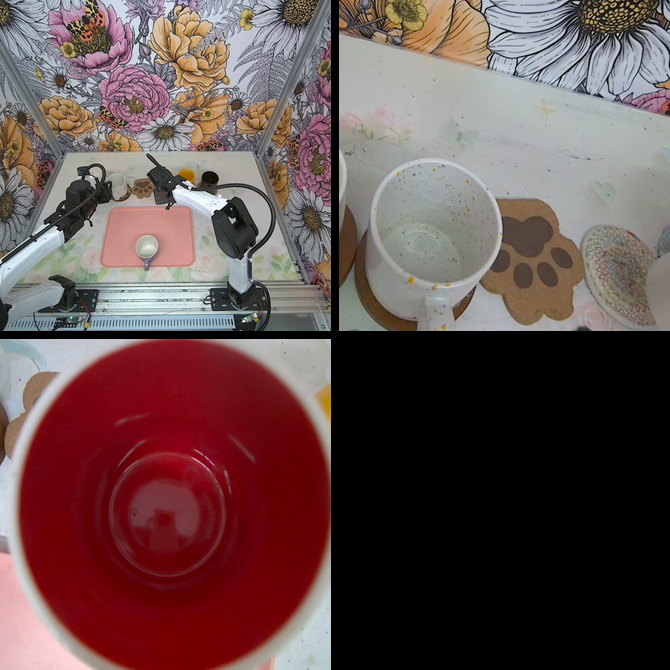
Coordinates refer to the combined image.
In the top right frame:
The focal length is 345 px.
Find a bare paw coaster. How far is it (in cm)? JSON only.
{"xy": [532, 263], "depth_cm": 34.4}
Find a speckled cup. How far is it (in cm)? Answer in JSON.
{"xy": [431, 241], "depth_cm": 31.0}
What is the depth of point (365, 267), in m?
0.265
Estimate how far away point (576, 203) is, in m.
0.415
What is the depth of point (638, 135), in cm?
52.8
